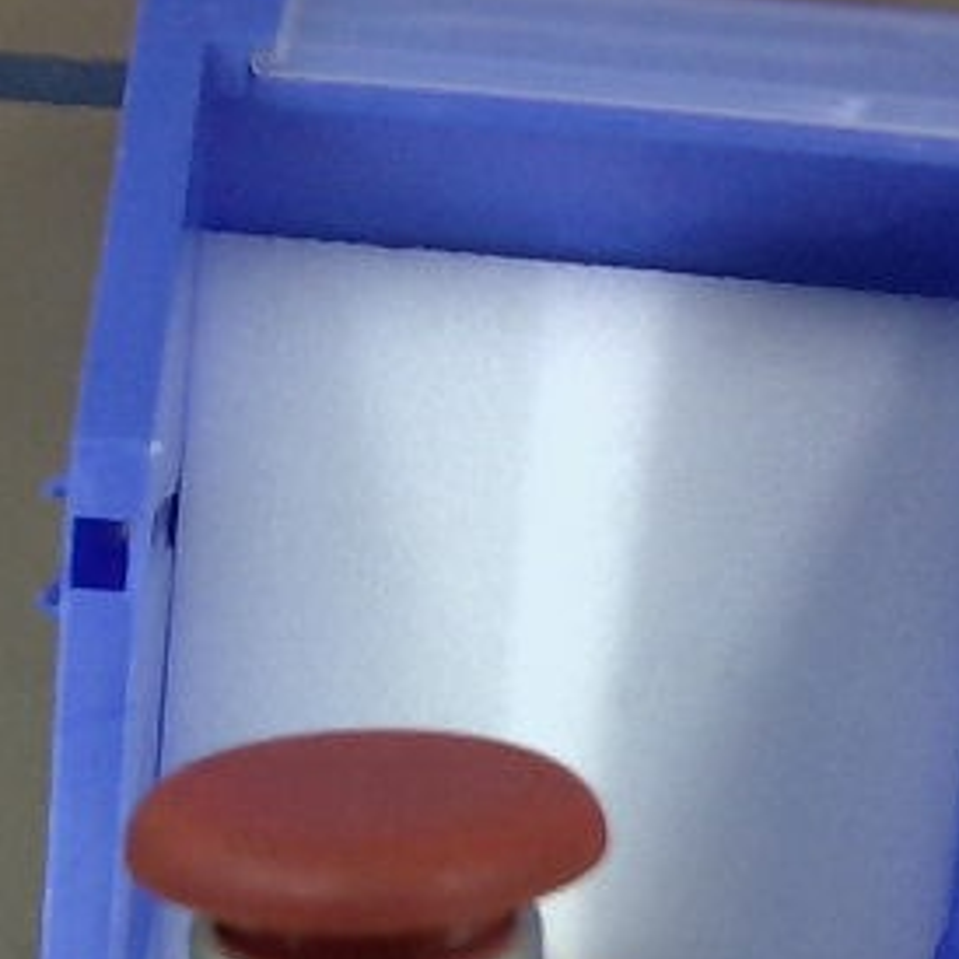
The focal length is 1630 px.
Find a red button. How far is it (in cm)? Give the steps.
Position in the image: (365, 880)
Edges: (127, 854), (603, 854)
Size in the image = 603 - 127 = 476 px
Physical size ~ 4.1 cm
Depth = focal length * physical size / size in the image = 1630 * 4.1 / 476 = 14.0 cm
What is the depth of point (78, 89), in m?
0.354
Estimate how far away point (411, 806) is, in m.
0.139
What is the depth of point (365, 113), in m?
0.292
